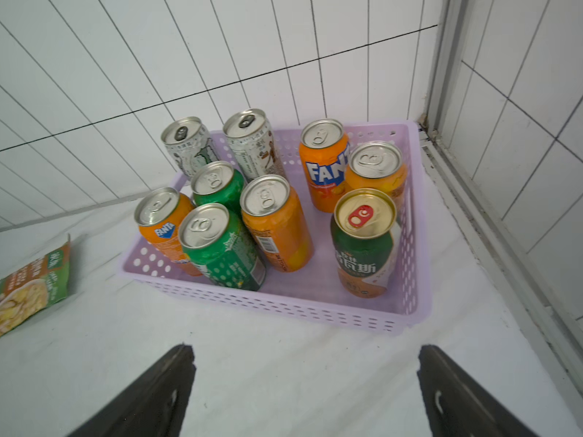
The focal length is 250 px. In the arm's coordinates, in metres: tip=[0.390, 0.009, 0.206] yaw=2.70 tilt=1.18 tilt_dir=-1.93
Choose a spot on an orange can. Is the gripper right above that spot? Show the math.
Orange can: pixel (163, 208)
Going straight down, the gripper lands at: (345, 409)
Offset right in the picture ≈ -0.187 m
Offset up in the picture ≈ 0.169 m
Picture right, in the arm's axes = (cos(yaw), sin(yaw)) = (cos(2.70), sin(2.70)) = (-0.904, 0.427)
Picture up, in the arm's axes = (-sin(yaw), cos(yaw)) = (-0.427, -0.904)
Move = offset right × picture right + offset up × picture up = -0.187 × (-0.904, 0.427) + 0.169 × (-0.427, -0.904) = (0.097, -0.233) m
Target = tip + move = (0.390, 0.009) + (0.097, -0.233) = (0.487, -0.224) m
Length of the move = √(0.097² + (-0.233)²) = 0.252 m
Lined up (within 0.02 m)? 0.252 ≥ 0.02, so no
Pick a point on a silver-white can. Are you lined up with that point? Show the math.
Silver-white can: pixel (187, 140)
Going straight down, the gripper lands at: (345, 409)
Offset right in the picture ≈ -0.167 m
Offset up in the picture ≈ 0.250 m
Picture right, in the arm's axes = (cos(yaw), sin(yaw)) = (cos(2.70), sin(2.70)) = (-0.904, 0.427)
Picture up, in the arm's axes = (-sin(yaw), cos(yaw)) = (-0.427, -0.904)
Move = offset right × picture right + offset up × picture up = -0.167 × (-0.904, 0.427) + 0.250 × (-0.427, -0.904) = (0.044, -0.297) m
Target = tip + move = (0.390, 0.009) + (0.044, -0.297) = (0.434, -0.288) m
Length of the move = √(0.044² + (-0.297)²) = 0.300 m
Lined up (within 0.02 m)? 0.300 ≥ 0.02, so no
